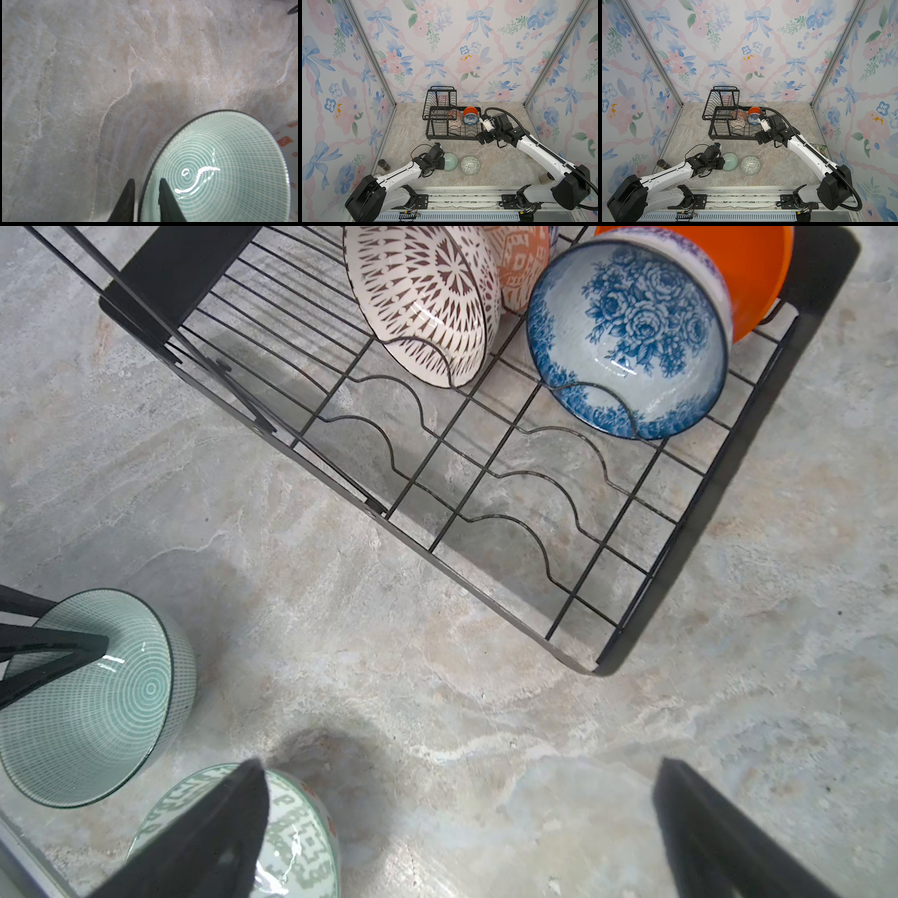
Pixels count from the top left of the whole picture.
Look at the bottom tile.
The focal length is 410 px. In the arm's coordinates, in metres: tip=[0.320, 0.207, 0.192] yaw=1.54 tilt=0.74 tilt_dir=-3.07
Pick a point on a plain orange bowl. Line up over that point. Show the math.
Plain orange bowl: pixel (727, 239)
Going straight down, the gripper lands at: (485, 709)
Offset right in the picture ≈ 0.147 m
Offset up in the picture ≈ 0.247 m
Picture right, in the arm's axes = (cos(yaw), sin(yaw)) = (cos(1.54), sin(1.54)) = (0.031, 1.000)
Picture up, in the arm's axes = (-sin(yaw), cos(yaw)) = (-1.000, 0.031)
Move = offset right × picture right + offset up × picture up = 0.147 × (0.031, 1.000) + 0.247 × (-1.000, 0.031) = (-0.242, 0.155) m
Goal = tip + move = (0.320, 0.207) + (-0.242, 0.155) = (0.078, 0.362) m
Distance to move = √((-0.242)² + 0.155²) = 0.287 m
Lined up before moving (within 0.02 m)? 0.287 ≥ 0.02, so no
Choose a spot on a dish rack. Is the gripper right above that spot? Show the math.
Dish rack: pixel (187, 251)
Going straight down, the gripper lands at: (485, 709)
Offset right in the picture ≈ -0.218 m
Offset up in the picture ≈ 0.314 m
Picture right, in the arm's axes = (cos(yaw), sin(yaw)) = (cos(1.54), sin(1.54)) = (0.031, 1.000)
Picture up, in the arm's axes = (-sin(yaw), cos(yaw)) = (-1.000, 0.031)
Move = offset right × picture right + offset up × picture up = -0.218 × (0.031, 1.000) + 0.314 × (-1.000, 0.031) = (-0.321, -0.208) m
Goal = tip + move = (0.320, 0.207) + (-0.321, -0.208) = (-0.001, -0.001) m
Distance to move = √((-0.321)² + (-0.208)²) = 0.382 m
Lined up (within 0.02 m)? 0.382 ≥ 0.02, so no
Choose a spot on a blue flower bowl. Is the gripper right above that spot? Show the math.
Blue flower bowl: pixel (630, 333)
Going straight down, the gripper lands at: (485, 709)
Offset right in the picture ≈ 0.102 m
Offset up in the picture ≈ 0.223 m
Picture right, in the arm's axes = (cos(yaw), sin(yaw)) = (cos(1.54), sin(1.54)) = (0.031, 1.000)
Picture up, in the arm's axes = (-sin(yaw), cos(yaw)) = (-1.000, 0.031)
Move = offset right × picture right + offset up × picture up = 0.102 × (0.031, 1.000) + 0.223 × (-1.000, 0.031) = (-0.220, 0.109) m
Goal = tip + move = (0.320, 0.207) + (-0.220, 0.109) = (0.100, 0.316) m
Distance to move = √((-0.220)² + 0.109²) = 0.246 m
Lined up (within 0.02 m)? 0.246 ≥ 0.02, so no
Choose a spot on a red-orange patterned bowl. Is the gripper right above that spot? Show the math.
Red-orange patterned bowl: pixel (517, 239)
Going straight down, the gripper lands at: (485, 709)
Offset right in the picture ≈ 0.032 m
Offset up in the picture ≈ 0.310 m
Picture right, in the arm's axes = (cos(yaw), sin(yaw)) = (cos(1.54), sin(1.54)) = (0.031, 1.000)
Picture up, in the arm's axes = (-sin(yaw), cos(yaw)) = (-1.000, 0.031)
Move = offset right × picture right + offset up × picture up = 0.032 × (0.031, 1.000) + 0.310 × (-1.000, 0.031) = (-0.309, 0.042) m
Goal = tip + move = (0.320, 0.207) + (-0.309, 0.042) = (0.011, 0.249) m
Distance to move = √((-0.309)² + 0.042²) = 0.312 m
Lined up (within 0.02 m)? 0.312 ≥ 0.02, so no
